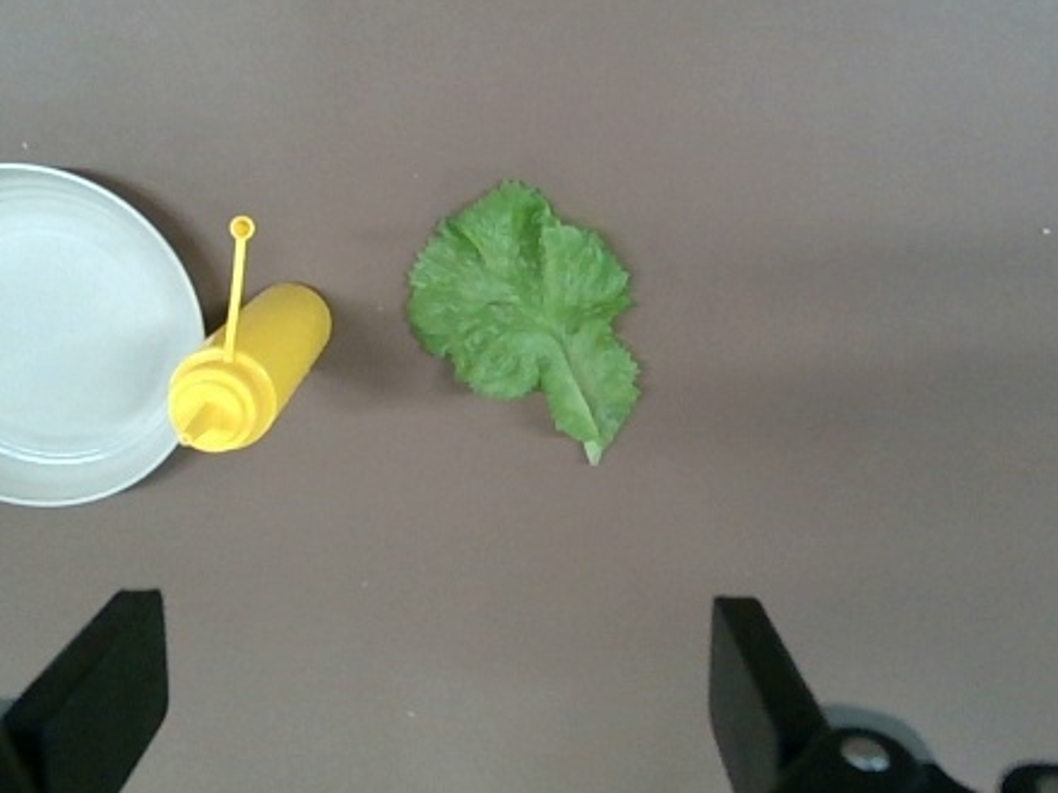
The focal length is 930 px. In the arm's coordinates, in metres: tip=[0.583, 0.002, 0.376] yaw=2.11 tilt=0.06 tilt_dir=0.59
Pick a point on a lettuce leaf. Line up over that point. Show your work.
Lettuce leaf: pixel (520, 289)
Going straight down, the gripper lands at: (480, 270)
Gap right in the picture: about 0.022 m
Gap up in the picture: about -0.011 m
Picture right, in the arm's axes = (cos(yaw), sin(yaw)) = (cos(2.11), sin(2.11)) = (-0.513, 0.858)
Picture up, in the arm's axes = (-sin(yaw), cos(yaw)) = (-0.858, -0.513)
Move = gap right * picture right + gap up * picture up = 0.022 * (-0.513, 0.858) + (-0.011) * (-0.858, -0.513) = (-0.002, 0.025) m
Goal = tip + move = (0.583, 0.002) + (-0.002, 0.025) = (0.581, 0.027) m
Length of the move = sqrt((-0.002)^2 + 0.025^2) = 0.025 m
Lined up to begin with (within 0.02 m)? 0.025 >= 0.02, so no
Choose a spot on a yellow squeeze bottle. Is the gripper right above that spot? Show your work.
Yellow squeeze bottle: pixel (239, 383)
Going straight down, the gripper lands at: (480, 270)
Gap right in the picture: about -0.100 m
Gap up in the picture: about -0.024 m
Picture right, in the arm's axes = (cos(yaw), sin(yaw)) = (cos(2.11), sin(2.11)) = (-0.513, 0.858)
Picture up, in the arm's axes = (-sin(yaw), cos(yaw)) = (-0.858, -0.513)
Move = gap right * picture right + gap up * picture up = -0.100 * (-0.513, 0.858) + (-0.024) * (-0.858, -0.513) = (0.072, -0.073) m
Goal = tip + move = (0.583, 0.002) + (0.072, -0.073) = (0.655, -0.071) m
Length of the move = sqrt(0.072^2 + (-0.073)^2) = 0.103 m
Lined up (within 0.02 m)? 0.103 >= 0.02, so no
